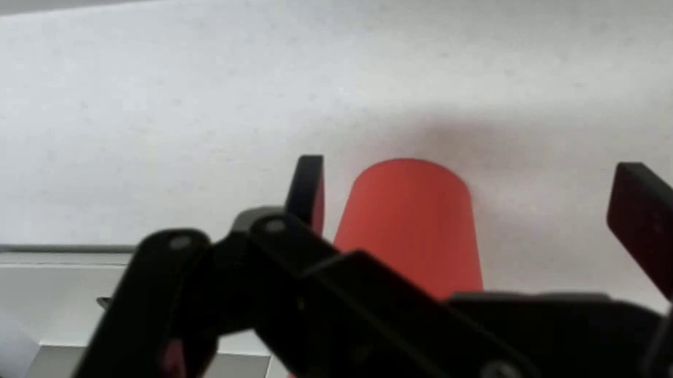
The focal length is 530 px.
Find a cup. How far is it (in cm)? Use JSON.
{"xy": [412, 218], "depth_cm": 20.7}
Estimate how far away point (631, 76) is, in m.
0.20
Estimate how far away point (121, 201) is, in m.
0.29
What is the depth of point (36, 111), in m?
0.26
